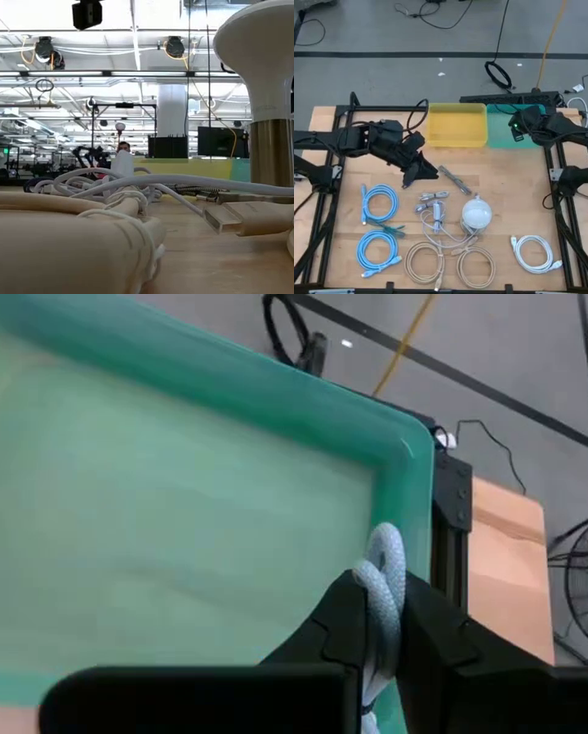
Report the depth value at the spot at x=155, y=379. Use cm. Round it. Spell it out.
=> Twenty-five centimetres.
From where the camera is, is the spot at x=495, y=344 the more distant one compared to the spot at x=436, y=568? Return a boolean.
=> True
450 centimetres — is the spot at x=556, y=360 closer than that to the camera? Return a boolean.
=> True
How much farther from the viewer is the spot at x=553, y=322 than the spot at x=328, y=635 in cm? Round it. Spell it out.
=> Two hundred centimetres.
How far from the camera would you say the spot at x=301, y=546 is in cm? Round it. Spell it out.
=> Twenty-six centimetres.
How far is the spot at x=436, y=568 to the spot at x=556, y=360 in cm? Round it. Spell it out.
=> Two hundred twenty-nine centimetres.
